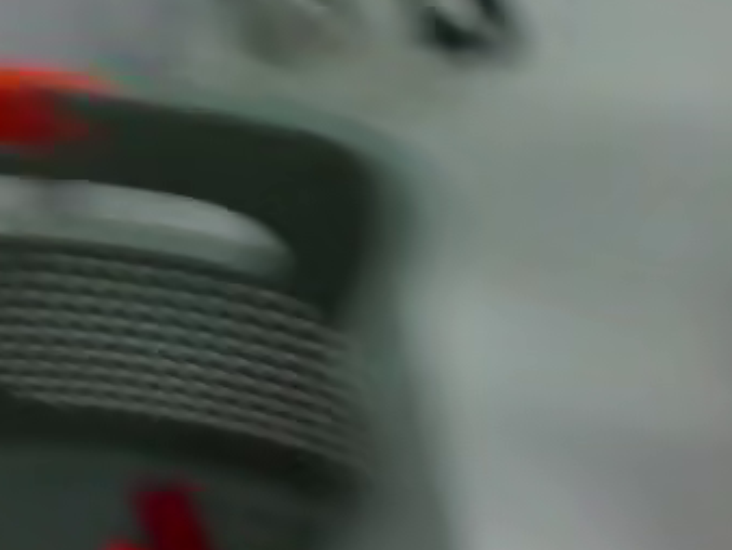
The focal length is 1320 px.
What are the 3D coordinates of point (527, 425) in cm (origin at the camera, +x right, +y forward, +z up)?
(5.6, 47.2, -5.3)

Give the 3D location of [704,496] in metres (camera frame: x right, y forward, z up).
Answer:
(0.109, 0.442, -0.071)

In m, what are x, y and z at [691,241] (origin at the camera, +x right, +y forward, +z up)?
(0.122, 0.508, 0.013)

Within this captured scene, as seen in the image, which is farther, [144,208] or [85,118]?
[144,208]

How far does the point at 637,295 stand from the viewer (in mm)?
498

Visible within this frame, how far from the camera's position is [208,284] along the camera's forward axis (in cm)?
39.2

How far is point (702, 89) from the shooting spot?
1.825 feet

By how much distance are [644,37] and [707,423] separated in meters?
0.197

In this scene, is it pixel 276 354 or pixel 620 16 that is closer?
pixel 276 354

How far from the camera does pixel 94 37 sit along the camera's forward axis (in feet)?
2.105

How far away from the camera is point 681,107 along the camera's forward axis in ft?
1.813

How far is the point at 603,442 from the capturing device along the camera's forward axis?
463 mm

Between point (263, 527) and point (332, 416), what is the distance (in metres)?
0.059

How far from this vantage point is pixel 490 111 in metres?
0.573

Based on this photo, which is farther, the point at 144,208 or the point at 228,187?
the point at 144,208

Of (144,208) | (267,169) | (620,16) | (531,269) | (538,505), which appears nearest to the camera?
(267,169)

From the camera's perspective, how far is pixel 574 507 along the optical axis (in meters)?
0.450

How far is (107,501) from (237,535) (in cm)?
5.4

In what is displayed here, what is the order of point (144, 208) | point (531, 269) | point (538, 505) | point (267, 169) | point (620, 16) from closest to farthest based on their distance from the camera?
1. point (267, 169)
2. point (144, 208)
3. point (538, 505)
4. point (531, 269)
5. point (620, 16)

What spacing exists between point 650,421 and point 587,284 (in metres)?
0.063

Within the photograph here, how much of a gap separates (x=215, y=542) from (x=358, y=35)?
0.848 feet

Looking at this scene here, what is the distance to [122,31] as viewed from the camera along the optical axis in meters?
0.662

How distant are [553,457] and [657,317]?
0.069m
